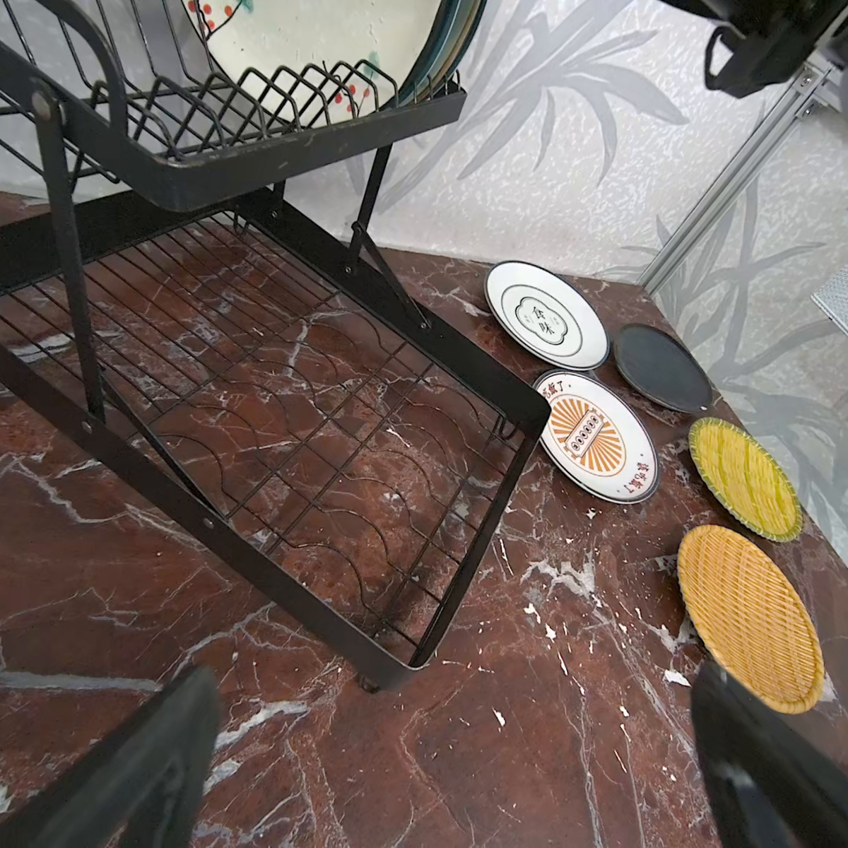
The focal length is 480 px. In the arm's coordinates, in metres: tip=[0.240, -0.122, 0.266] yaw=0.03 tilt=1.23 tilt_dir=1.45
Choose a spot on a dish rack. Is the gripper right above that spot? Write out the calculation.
Dish rack: pixel (229, 348)
Where the gripper would land: (275, 809)
Gap right in the picture ≈ -0.120 m
Gap up in the picture ≈ 0.316 m
Picture right, in the arm's axes = (cos(yaw), sin(yaw)) = (cos(0.03), sin(0.03)) = (1.000, 0.030)
Picture up, in the arm's axes = (-sin(yaw), cos(yaw)) = (-0.030, 1.000)
Move = gap right * picture right + gap up * picture up = -0.120 * (1.000, 0.030) + 0.316 * (-0.030, 1.000) = (-0.129, 0.312) m
New position = tip + move = (0.240, -0.122) + (-0.129, 0.312) = (0.111, 0.190) m
Distance to move = sqrt((-0.129)^2 + 0.312^2) = 0.338 m
Lined up (within 0.02 m)? 0.338 >= 0.02, so no
